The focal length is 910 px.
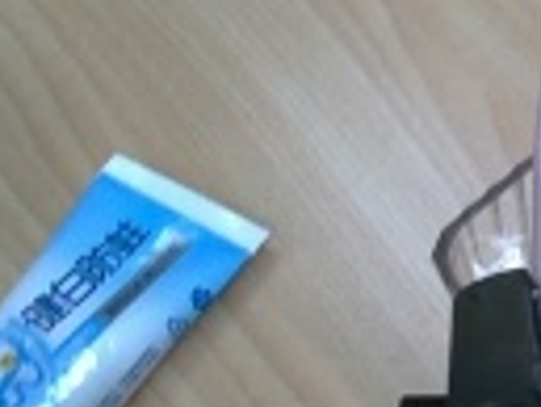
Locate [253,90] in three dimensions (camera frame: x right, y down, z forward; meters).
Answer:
(-0.004, -0.037, 0.318)

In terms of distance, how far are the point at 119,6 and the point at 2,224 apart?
0.087m

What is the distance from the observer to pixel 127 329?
0.879ft

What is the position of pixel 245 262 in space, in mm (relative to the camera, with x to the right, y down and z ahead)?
(-6, 18, 280)

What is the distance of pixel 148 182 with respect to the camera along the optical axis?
30.0 cm

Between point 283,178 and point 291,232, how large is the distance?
0.064ft

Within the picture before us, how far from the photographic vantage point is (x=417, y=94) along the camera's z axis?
0.984 ft

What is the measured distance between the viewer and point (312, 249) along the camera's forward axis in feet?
0.936

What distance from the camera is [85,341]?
0.266 meters

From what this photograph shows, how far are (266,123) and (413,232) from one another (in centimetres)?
6.4

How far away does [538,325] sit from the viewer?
0.285ft

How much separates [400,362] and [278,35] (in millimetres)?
126

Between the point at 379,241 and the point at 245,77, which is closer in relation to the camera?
the point at 379,241

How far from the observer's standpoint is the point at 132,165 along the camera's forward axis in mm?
304

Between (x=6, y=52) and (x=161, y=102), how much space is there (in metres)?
0.063

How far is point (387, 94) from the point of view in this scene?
0.996 ft

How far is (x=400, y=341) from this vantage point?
26.4cm

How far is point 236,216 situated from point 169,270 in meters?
0.026

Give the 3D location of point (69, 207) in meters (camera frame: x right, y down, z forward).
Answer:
(-0.061, 0.002, 0.316)

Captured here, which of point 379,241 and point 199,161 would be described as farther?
point 199,161
